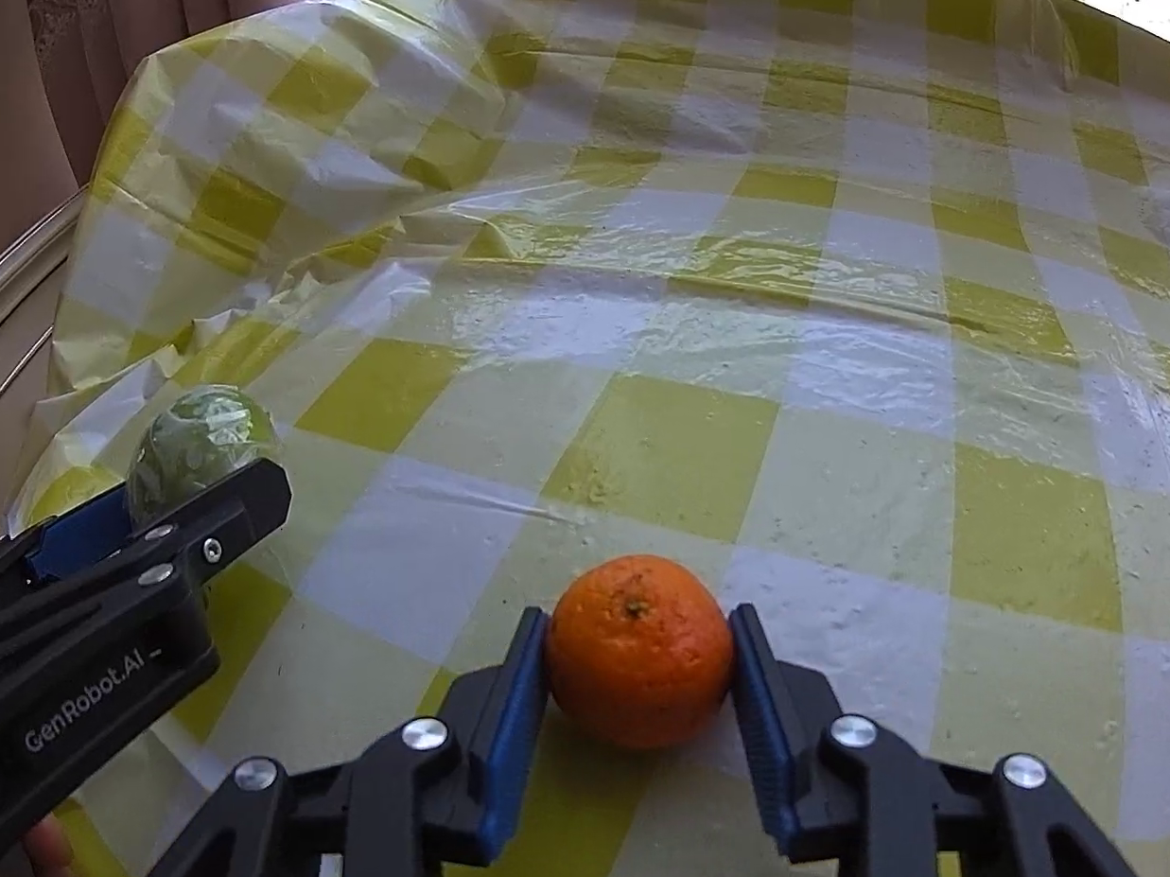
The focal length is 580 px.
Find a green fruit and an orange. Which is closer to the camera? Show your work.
Green fruit: pixel (210, 432), depth ≈ 12.1 cm
Orange: pixel (636, 645), depth ≈ 9.8 cm
Depths: 9.8 < 12.1
Closer: orange
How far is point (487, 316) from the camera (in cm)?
22.8
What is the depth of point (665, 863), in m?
0.099
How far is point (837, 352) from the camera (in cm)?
19.3
